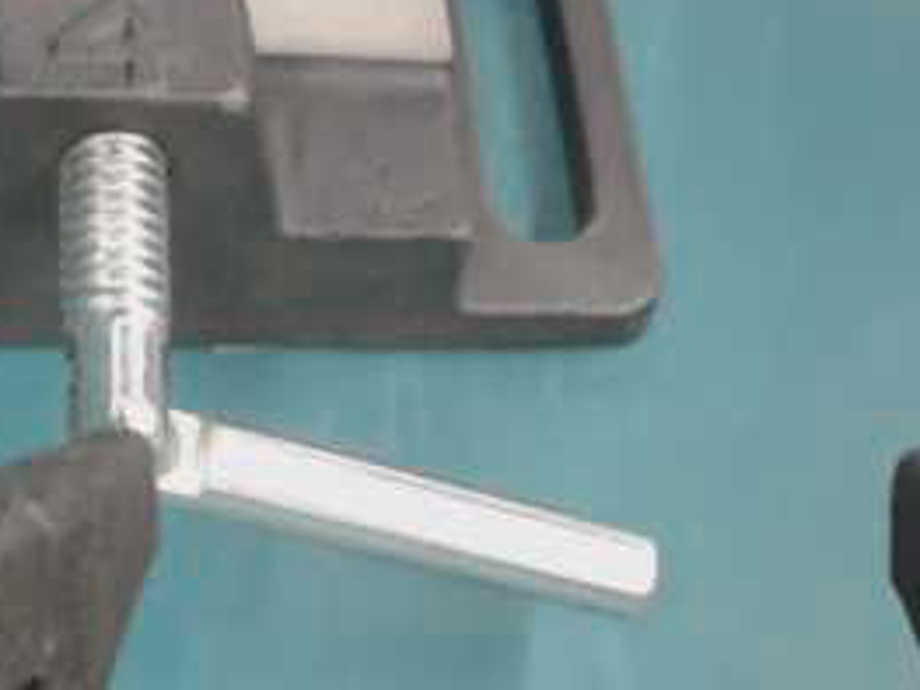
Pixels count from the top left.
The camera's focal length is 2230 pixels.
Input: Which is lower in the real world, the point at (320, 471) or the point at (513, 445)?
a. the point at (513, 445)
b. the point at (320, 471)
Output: a. the point at (513, 445)
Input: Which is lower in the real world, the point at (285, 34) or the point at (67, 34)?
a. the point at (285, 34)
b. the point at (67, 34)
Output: a. the point at (285, 34)
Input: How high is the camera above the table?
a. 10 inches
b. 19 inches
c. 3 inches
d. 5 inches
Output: a. 10 inches
